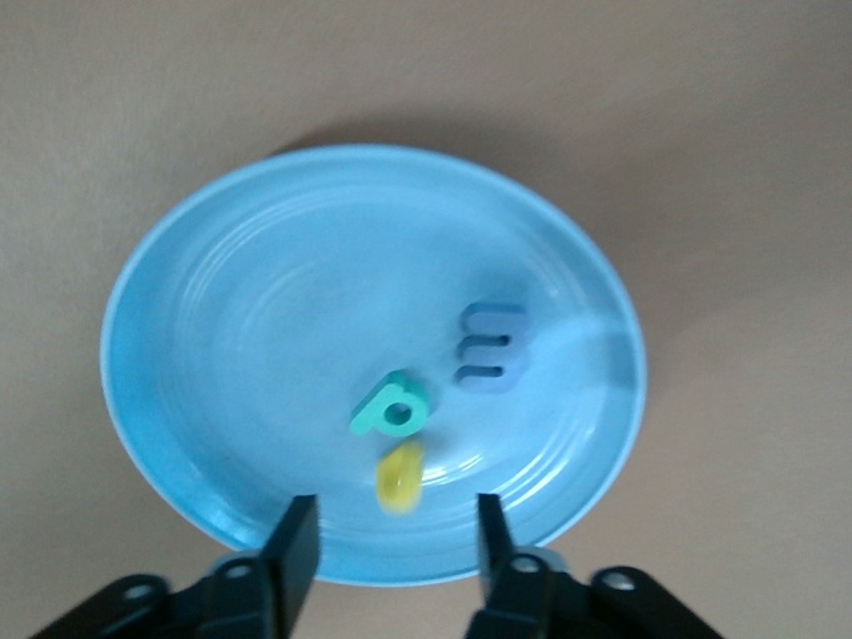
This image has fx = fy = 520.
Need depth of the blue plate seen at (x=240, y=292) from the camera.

7.3 inches

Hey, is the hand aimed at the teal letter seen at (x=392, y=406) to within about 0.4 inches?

nope

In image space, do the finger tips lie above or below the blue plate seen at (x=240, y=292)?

below

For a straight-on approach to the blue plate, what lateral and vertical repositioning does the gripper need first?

left 2.3 inches, up 2.8 inches

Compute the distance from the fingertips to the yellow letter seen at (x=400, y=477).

2.1 inches

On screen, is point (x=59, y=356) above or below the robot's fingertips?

above

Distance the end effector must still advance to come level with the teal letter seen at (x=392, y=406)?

1.9 inches

